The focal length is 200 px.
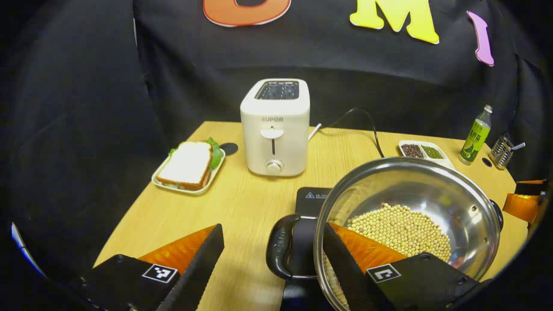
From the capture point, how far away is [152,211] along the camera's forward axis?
295mm

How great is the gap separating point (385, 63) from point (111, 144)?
914mm

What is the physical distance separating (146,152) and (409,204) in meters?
0.768

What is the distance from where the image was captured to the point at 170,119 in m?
0.634

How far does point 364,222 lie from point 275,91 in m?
0.325

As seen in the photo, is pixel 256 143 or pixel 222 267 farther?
pixel 256 143

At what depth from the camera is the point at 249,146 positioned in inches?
13.84

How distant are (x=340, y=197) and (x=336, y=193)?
1.2cm

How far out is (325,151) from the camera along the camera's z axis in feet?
1.500

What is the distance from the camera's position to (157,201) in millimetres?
317

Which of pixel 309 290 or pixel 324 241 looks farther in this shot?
pixel 309 290

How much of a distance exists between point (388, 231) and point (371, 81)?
505 mm

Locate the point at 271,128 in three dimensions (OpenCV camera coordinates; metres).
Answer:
(-0.009, -0.050, 0.316)

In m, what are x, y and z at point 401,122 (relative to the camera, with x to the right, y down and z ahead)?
(0.445, -0.131, 0.575)

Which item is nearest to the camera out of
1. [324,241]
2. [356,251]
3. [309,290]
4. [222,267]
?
[356,251]

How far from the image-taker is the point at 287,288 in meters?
0.169

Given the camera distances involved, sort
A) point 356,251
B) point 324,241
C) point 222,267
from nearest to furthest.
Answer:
point 356,251 → point 324,241 → point 222,267

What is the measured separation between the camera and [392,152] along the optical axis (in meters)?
0.450

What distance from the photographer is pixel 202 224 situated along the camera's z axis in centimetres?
28.7

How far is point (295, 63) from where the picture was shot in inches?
19.63

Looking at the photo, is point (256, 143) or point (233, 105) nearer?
point (256, 143)

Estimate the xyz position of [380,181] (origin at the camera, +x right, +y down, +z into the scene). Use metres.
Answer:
(0.133, 0.039, 0.220)

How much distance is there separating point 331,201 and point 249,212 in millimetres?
184
